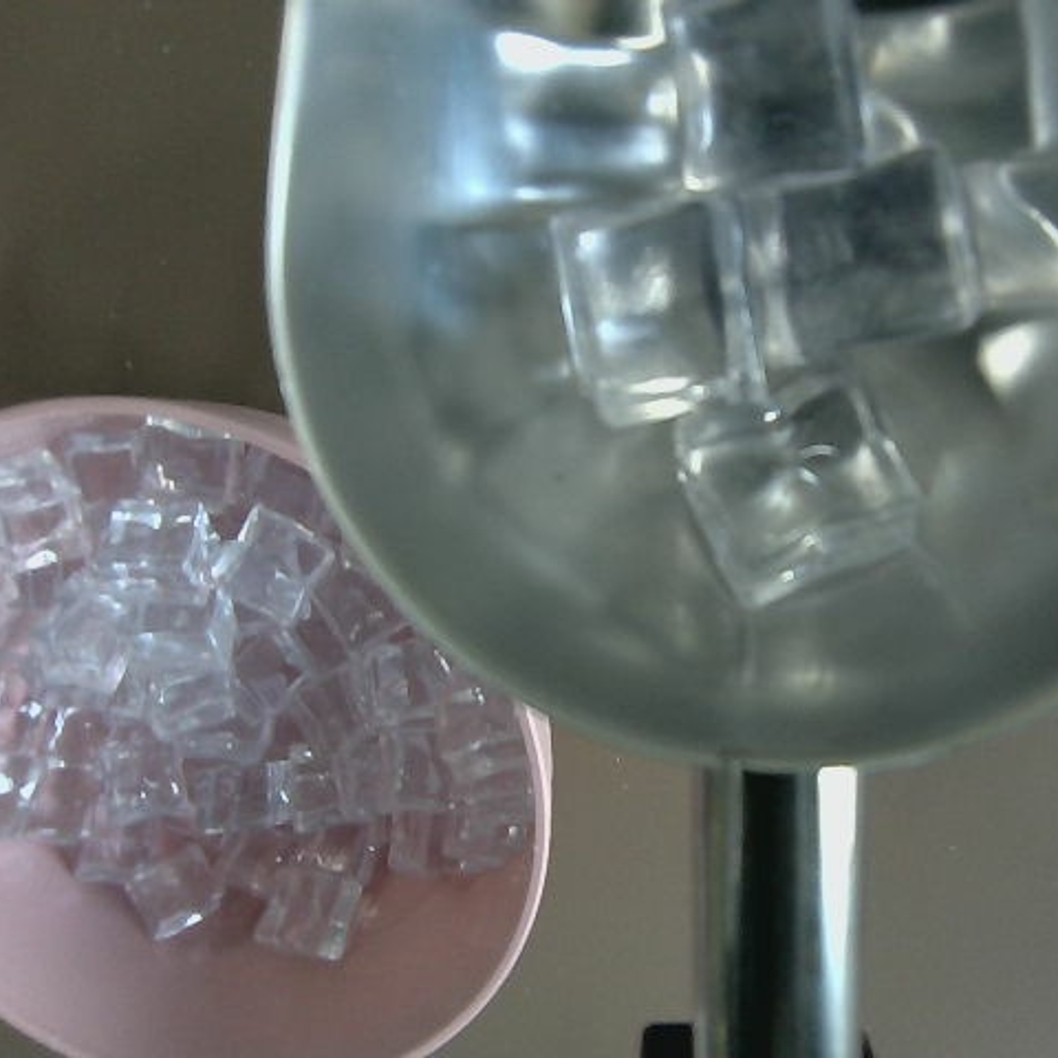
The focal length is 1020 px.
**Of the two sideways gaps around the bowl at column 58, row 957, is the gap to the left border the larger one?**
No.

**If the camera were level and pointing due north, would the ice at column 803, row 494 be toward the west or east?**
East.

